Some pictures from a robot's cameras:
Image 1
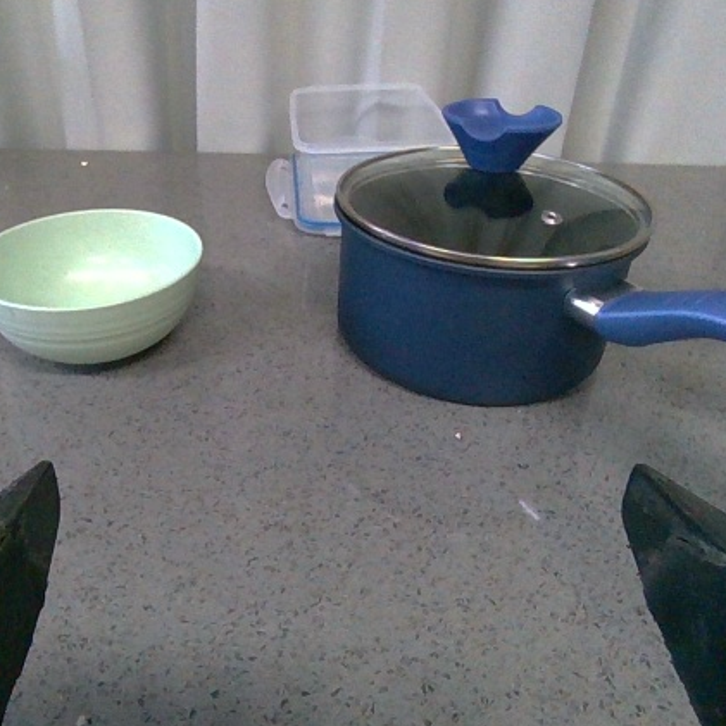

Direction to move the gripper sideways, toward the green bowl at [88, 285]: left.
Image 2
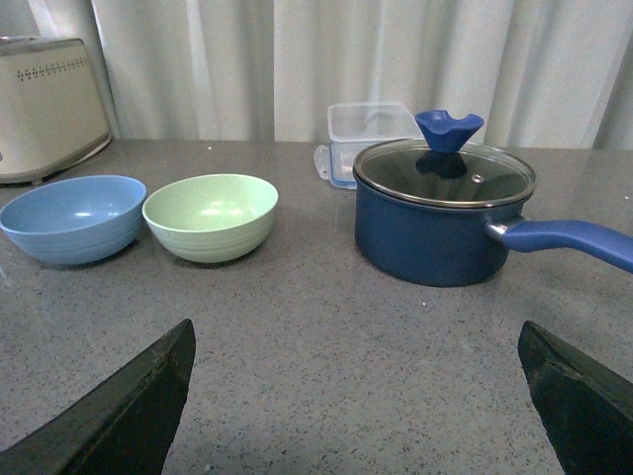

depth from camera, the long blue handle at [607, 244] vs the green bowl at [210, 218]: closer
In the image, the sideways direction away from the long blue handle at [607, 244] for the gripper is left.
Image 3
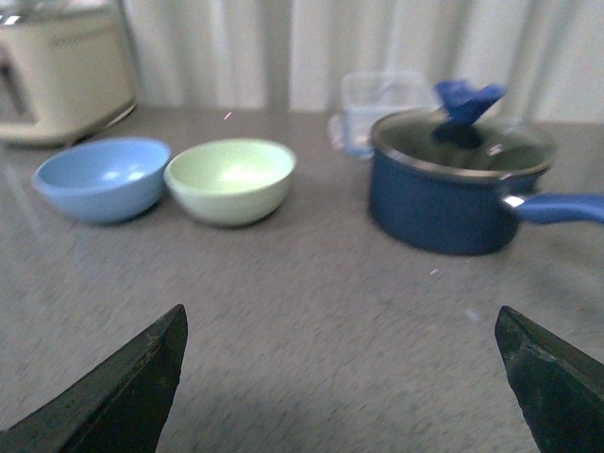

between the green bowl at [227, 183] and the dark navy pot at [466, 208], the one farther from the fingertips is the green bowl.
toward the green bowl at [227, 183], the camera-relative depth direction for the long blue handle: farther
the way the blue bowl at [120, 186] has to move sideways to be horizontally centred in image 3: right.
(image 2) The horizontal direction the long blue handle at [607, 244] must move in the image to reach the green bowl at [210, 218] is left.
